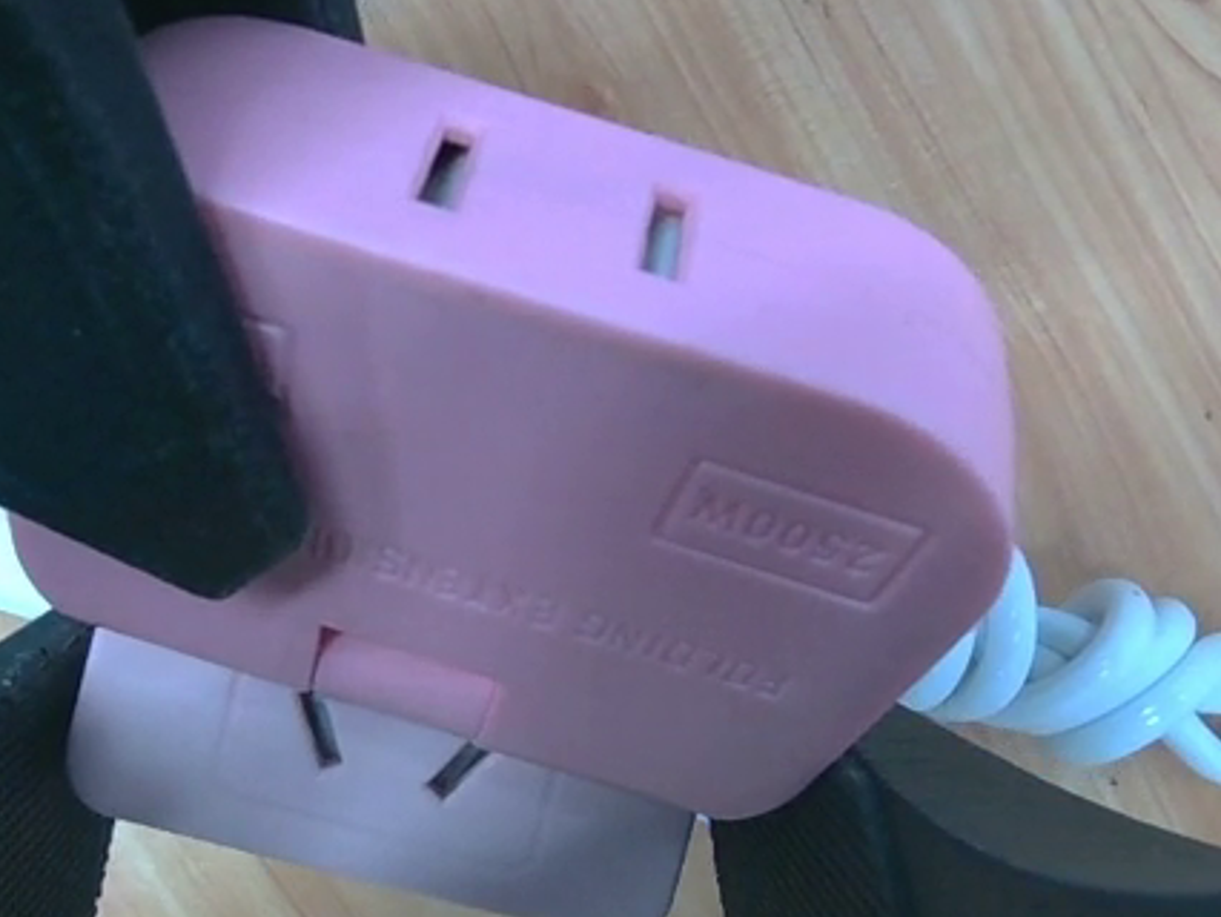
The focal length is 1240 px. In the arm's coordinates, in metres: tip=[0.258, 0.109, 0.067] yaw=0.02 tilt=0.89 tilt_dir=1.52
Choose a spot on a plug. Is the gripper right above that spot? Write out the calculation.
Plug: at (609, 454)
Going straight down, the gripper lands at: (415, 607)
Offset right in the picture ≈ 0.007 m
Offset up in the picture ≈ 0.018 m
Picture right, in the arm's axes = (cos(yaw), sin(yaw)) = (cos(0.02), sin(0.02)) = (1.000, 0.020)
Picture up, in the arm's axes = (-sin(yaw), cos(yaw)) = (-0.020, 1.000)
Move = offset right · picture right + offset up · picture up = 0.007 · (1.000, 0.020) + 0.018 · (-0.020, 1.000) = (0.007, 0.018) m
Goal = tip + move = (0.258, 0.109) + (0.007, 0.018) = (0.265, 0.127) m
Distance to move = √(0.007² + 0.018²) = 0.019 m
Lined up (within 0.02 m)? 0.019 < 0.02, so yes
